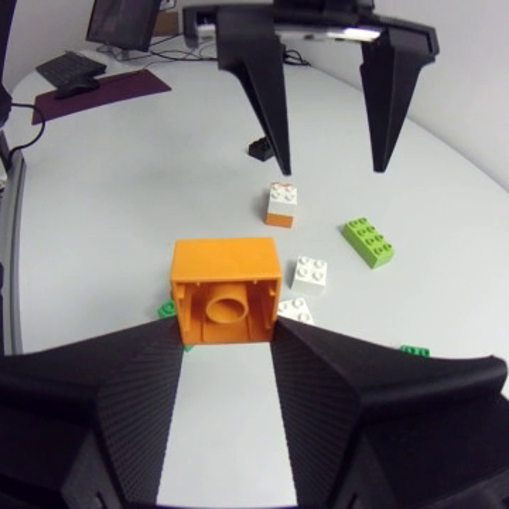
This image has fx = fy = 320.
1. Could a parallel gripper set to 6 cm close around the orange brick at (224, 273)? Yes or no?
yes
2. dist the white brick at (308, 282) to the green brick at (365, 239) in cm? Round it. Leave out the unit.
10
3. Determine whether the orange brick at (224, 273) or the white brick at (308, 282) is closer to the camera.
orange brick
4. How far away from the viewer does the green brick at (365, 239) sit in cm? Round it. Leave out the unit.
35
